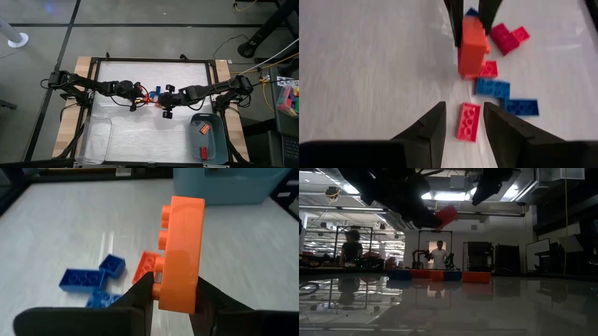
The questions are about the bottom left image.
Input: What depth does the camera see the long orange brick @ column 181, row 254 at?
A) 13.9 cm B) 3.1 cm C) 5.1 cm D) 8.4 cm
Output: D
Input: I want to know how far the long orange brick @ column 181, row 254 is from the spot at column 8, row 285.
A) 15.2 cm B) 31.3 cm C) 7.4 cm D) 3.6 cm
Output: B
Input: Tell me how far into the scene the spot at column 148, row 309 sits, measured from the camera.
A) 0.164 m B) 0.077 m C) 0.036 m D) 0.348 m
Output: B
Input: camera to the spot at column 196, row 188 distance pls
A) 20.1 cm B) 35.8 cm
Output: B
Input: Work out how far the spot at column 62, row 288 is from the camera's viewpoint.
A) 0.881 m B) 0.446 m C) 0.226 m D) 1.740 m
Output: C
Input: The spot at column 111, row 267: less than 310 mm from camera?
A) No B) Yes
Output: B
